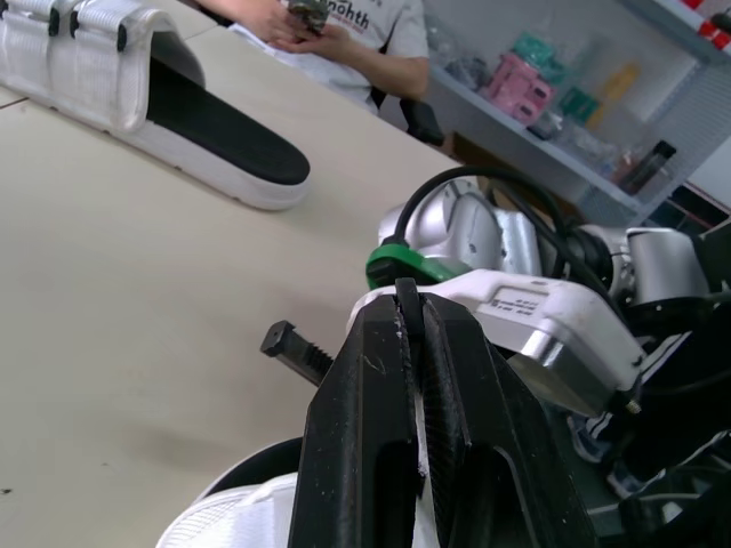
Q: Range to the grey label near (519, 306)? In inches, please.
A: It's 5.3 inches away.
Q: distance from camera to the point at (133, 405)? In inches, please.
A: Estimated at 7.3 inches.
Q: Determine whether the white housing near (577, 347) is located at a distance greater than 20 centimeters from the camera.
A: no
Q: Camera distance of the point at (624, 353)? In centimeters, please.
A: Estimated at 13.0 centimeters.
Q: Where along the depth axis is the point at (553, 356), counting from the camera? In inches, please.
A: Roughly 4.9 inches from the viewpoint.
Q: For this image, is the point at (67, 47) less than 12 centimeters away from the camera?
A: no
